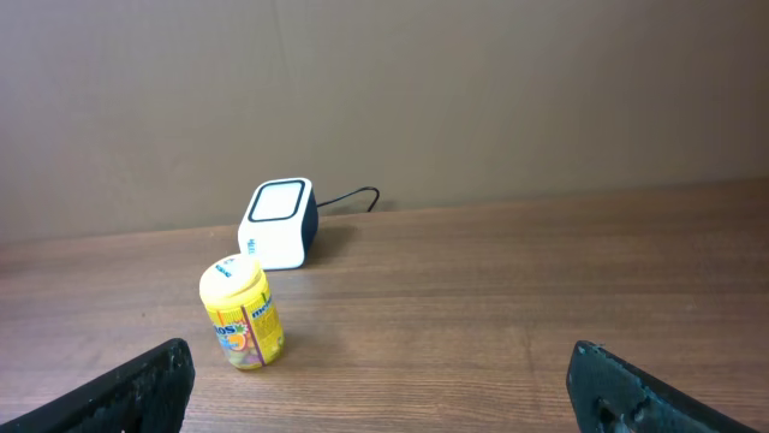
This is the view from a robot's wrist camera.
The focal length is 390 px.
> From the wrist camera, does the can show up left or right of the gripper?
left
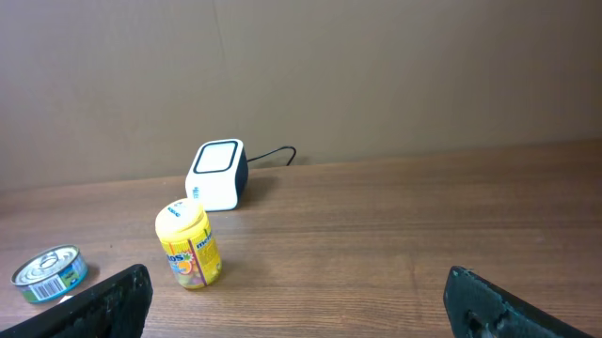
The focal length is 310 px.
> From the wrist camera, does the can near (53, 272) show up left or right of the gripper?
left
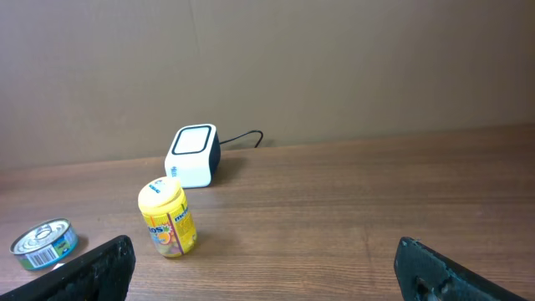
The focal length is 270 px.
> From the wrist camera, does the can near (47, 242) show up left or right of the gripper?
left
